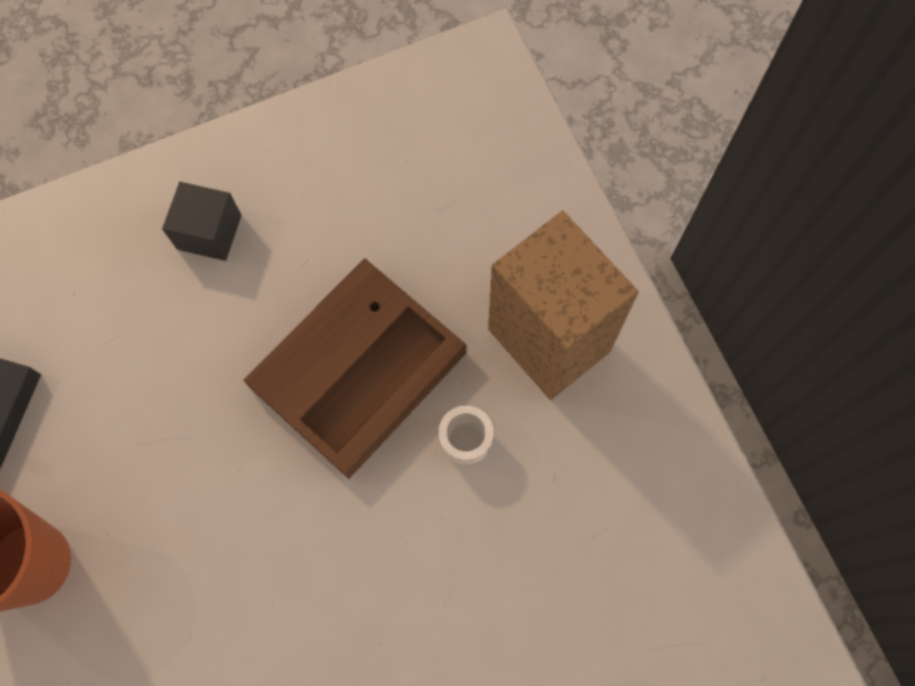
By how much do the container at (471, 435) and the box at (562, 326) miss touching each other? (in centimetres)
4 centimetres
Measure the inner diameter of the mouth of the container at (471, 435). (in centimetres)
2 centimetres
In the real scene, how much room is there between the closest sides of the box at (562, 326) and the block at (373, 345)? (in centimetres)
2 centimetres
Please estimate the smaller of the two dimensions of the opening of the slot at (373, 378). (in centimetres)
3 centimetres
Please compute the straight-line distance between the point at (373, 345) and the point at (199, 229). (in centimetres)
13 centimetres
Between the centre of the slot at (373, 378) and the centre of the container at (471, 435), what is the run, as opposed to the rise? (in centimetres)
7 centimetres
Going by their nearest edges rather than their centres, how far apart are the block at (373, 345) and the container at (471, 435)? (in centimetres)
2 centimetres
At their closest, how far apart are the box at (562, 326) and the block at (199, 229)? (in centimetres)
18 centimetres
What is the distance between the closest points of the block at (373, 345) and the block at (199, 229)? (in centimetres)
7 centimetres
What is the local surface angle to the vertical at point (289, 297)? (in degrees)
90°
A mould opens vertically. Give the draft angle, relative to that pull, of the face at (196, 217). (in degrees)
90°
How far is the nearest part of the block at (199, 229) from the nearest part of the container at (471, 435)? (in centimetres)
18 centimetres
